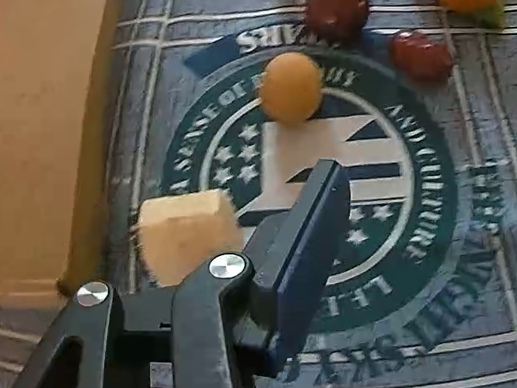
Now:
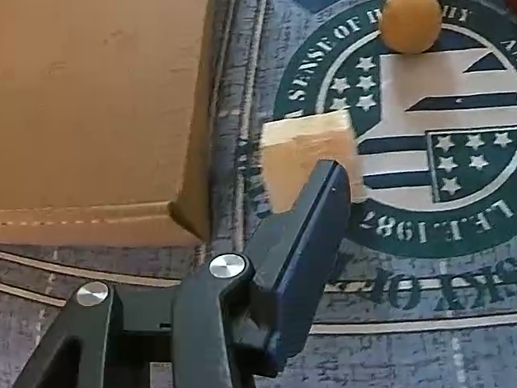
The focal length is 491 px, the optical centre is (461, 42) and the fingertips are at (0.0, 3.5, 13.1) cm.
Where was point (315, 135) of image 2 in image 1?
[186, 216]
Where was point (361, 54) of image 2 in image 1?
[245, 121]
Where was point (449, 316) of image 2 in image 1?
out of view
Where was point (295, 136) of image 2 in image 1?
[168, 217]
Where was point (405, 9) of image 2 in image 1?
[284, 76]
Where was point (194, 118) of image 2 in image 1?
[80, 187]
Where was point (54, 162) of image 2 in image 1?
out of view
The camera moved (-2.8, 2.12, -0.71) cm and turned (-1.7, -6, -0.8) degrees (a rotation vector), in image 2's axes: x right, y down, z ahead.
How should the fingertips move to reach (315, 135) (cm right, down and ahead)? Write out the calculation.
Same point in image 1: (186, 216)
Lens distortion: too large to triangulate
Depth: about 15.0 cm
Right of the camera: about -4.6 cm
Down from the camera: about 3.0 cm
From the fingertips = (right, down, depth) - fingertips = (-4.6, 3.0, 15.0) - (0.0, 3.5, 13.1) = (-4.6, -0.5, 1.9) cm
Between the fingers? no
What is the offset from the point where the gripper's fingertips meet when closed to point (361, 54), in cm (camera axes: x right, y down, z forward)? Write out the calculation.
Same point in image 1: (245, 121)
Lens distortion: too large to triangulate
Depth: about 20.5 cm
Right of the camera = (x - centre x) * depth / focal length = (361 - 461) * 20.5 / 491 = -4.2 cm
Down from the camera = (y - centre y) * depth / focal length = (54 - 42) * 20.5 / 491 = 0.5 cm
From the fingertips = (right, down, depth) - fingertips = (-4.2, 0.5, 20.5) - (0.0, 3.5, 13.1) = (-4.2, -3.0, 7.4) cm
Between the fingers? no
